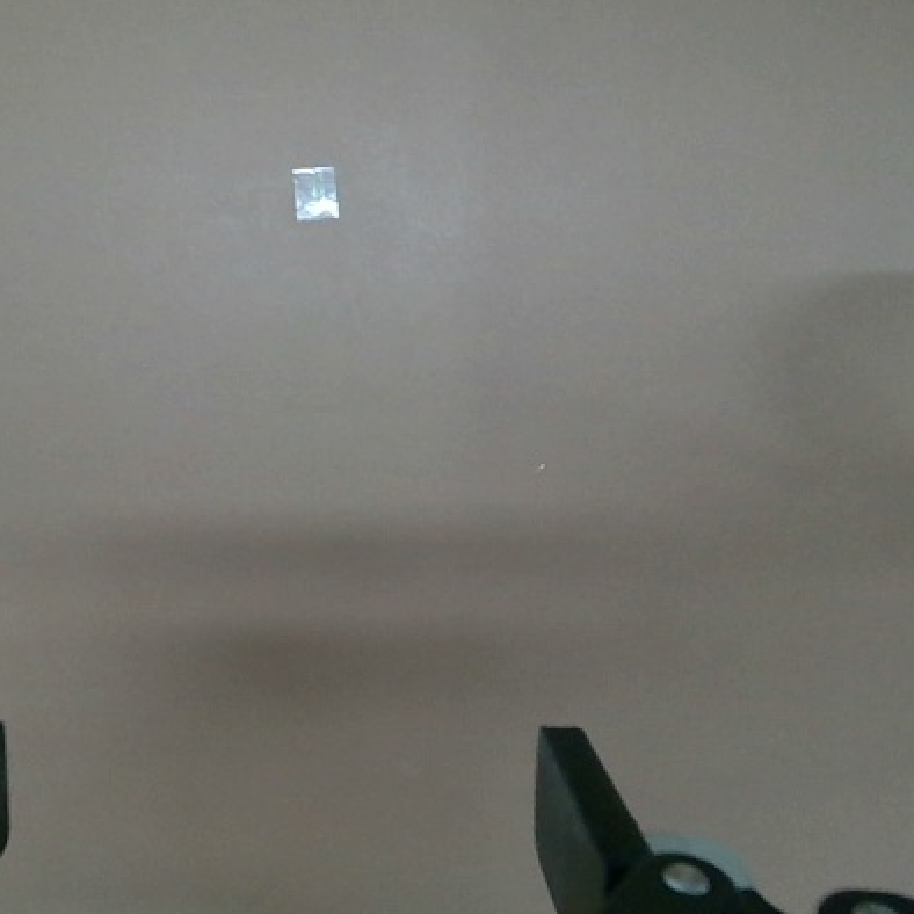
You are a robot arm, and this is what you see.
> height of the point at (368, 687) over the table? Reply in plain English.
It's 0 millimeters up.
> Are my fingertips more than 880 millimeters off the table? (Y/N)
N
